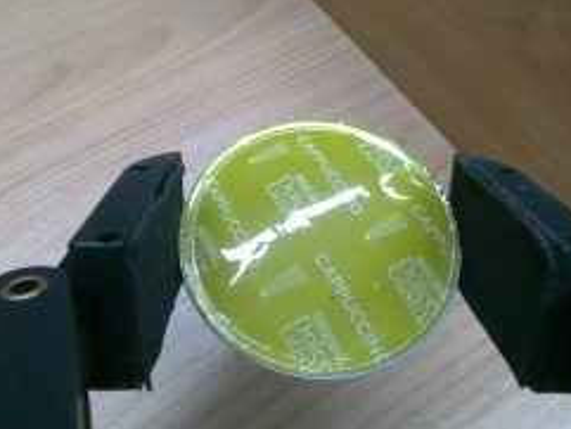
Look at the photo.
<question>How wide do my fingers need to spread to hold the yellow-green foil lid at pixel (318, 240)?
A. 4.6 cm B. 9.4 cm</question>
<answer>A</answer>
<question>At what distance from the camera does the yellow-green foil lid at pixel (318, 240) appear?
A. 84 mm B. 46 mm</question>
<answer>A</answer>
